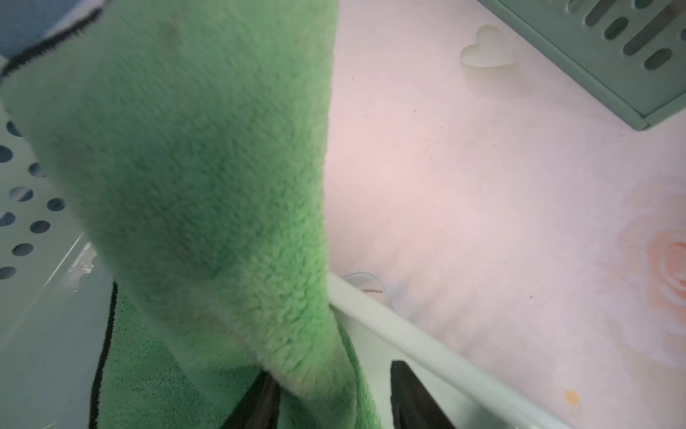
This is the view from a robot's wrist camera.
How much distance lies between the surface at (490, 355) and the surface at (454, 309), point to point (inches)? Return JSON.

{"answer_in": 1.0}

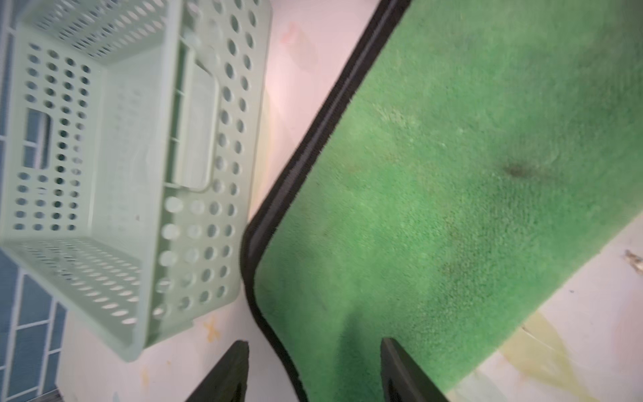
How much distance lies between the surface at (341, 126) and the surface at (209, 152), point to point (inches)? Return JSON.

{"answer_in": 3.5}

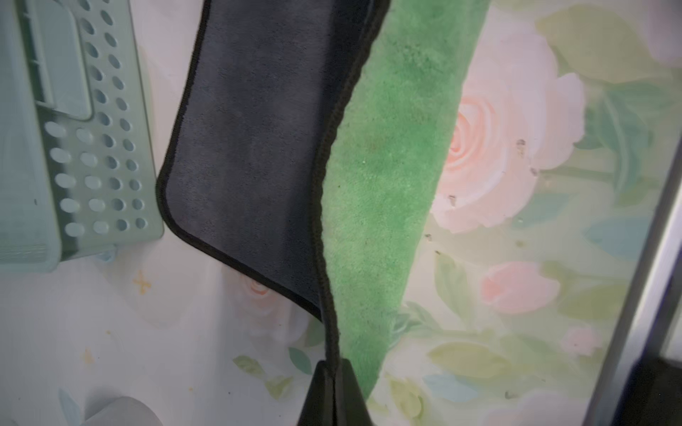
How much distance lies between the surface at (187, 208) and the surface at (331, 365), point to point (inches)? Return JSON.

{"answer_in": 7.5}

